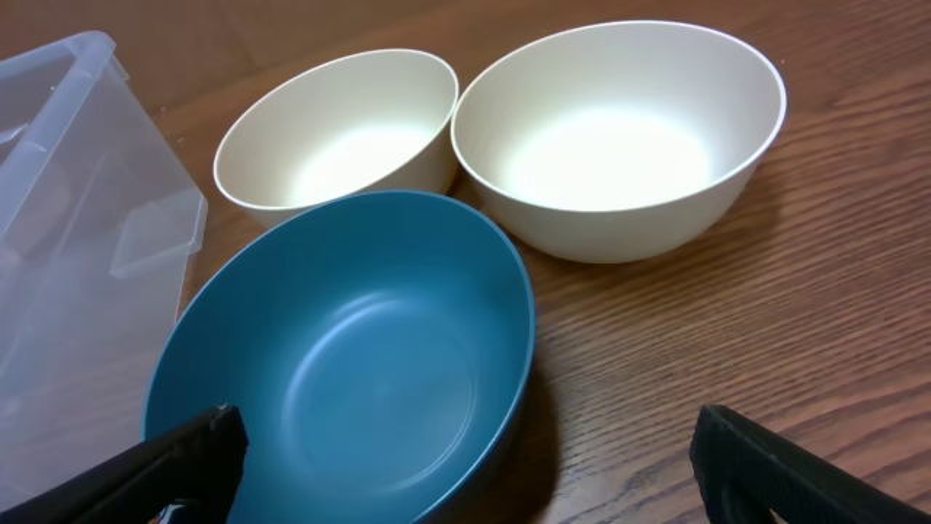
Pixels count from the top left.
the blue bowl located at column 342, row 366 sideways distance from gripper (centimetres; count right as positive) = -6.5
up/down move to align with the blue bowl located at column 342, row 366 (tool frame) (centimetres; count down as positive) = 8.7
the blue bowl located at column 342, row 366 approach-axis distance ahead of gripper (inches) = 5.4
